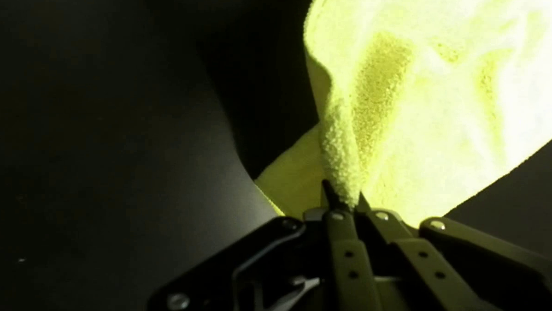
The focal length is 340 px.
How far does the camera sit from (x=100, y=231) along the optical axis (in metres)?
0.239

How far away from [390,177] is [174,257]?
0.189m

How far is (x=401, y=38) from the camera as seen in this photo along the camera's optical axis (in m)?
0.248

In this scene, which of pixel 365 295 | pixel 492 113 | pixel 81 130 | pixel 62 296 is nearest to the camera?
pixel 365 295

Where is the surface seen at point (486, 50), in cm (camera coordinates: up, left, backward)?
(8.7, -17.3, -27.7)

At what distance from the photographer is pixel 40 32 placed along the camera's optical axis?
0.184m

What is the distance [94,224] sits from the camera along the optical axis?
0.772 feet

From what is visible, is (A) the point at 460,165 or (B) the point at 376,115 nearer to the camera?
(B) the point at 376,115

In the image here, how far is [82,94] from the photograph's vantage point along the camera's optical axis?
202 mm

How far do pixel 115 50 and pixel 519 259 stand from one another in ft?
0.705

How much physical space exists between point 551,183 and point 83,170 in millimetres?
461

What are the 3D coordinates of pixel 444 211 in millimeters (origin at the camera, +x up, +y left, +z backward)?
(-54, -164, -327)

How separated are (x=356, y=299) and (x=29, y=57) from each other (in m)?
0.208

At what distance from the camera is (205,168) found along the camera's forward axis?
0.244 m

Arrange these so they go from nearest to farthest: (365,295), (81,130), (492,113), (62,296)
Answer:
(365,295) → (81,130) → (62,296) → (492,113)

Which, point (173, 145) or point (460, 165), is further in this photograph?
point (460, 165)

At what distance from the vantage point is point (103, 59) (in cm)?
19.9

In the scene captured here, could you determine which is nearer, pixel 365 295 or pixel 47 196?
pixel 365 295

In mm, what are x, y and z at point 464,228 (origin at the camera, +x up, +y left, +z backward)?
(-26, -67, -119)

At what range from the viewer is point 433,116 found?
0.287 metres

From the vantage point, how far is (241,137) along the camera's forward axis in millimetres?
243

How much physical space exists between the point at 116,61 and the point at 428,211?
0.286 m

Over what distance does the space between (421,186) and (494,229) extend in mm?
142
